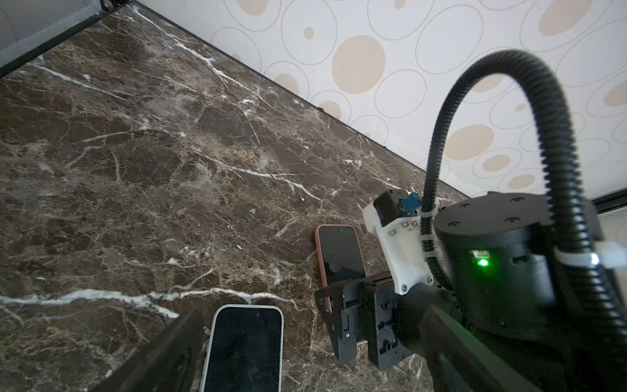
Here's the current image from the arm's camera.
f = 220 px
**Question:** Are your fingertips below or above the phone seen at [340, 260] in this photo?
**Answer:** below

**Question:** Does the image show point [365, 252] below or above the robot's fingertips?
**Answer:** above

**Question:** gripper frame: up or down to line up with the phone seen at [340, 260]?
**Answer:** down

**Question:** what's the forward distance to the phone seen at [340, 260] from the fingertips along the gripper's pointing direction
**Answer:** ~18.8 centimetres

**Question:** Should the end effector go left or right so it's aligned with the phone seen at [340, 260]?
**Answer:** right

